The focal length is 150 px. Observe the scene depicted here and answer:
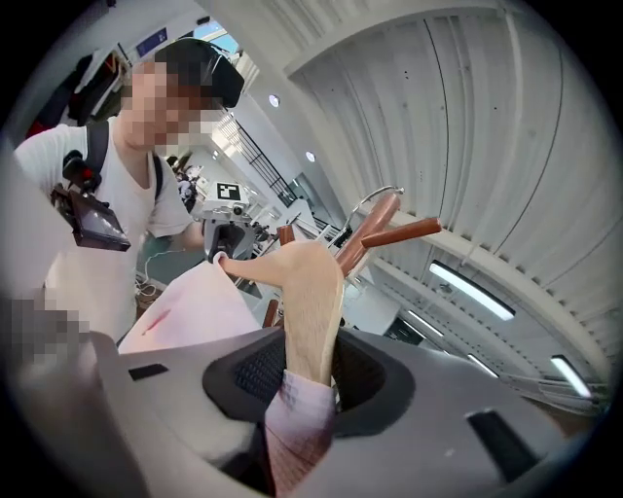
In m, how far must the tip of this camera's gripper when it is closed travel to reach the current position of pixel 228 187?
0.366

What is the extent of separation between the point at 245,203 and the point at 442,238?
1967 mm

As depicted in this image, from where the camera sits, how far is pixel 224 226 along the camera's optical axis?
28.7 cm

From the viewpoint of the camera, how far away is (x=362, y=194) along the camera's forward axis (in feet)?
6.933

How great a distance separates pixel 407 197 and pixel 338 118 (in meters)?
1.185

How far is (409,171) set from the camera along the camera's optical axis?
1.193m

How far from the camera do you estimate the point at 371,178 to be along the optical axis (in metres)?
1.698

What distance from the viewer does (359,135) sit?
1.261 m

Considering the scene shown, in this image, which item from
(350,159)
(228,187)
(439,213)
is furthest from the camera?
(350,159)

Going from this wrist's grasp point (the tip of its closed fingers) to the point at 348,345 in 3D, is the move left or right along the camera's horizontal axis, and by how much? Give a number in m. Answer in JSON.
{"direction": "right", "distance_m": 0.029}

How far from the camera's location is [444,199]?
110.2 centimetres

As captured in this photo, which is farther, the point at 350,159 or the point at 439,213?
the point at 350,159

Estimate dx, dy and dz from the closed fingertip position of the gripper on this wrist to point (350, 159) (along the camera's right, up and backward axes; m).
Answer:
(0.506, 1.249, -1.544)

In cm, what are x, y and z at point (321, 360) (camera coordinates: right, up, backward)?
(0.6, -6.7, -8.0)

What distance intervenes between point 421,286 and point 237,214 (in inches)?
148.90

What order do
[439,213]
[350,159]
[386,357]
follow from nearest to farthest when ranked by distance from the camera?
[386,357], [439,213], [350,159]

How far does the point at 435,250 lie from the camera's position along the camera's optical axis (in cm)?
175.3

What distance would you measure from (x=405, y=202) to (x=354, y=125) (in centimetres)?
106.4

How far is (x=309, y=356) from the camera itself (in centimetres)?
8.3

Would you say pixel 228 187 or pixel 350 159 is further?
pixel 350 159

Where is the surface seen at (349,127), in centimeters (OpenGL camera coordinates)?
(40.4, 132.3, -125.0)

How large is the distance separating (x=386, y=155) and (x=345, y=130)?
0.536m

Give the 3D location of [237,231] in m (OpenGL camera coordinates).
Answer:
(-0.163, 0.048, -0.298)

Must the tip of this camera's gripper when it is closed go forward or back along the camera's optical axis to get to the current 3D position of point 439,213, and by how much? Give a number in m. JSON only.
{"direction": "forward", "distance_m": 1.168}

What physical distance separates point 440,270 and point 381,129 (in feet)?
5.393

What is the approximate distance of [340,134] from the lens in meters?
1.415
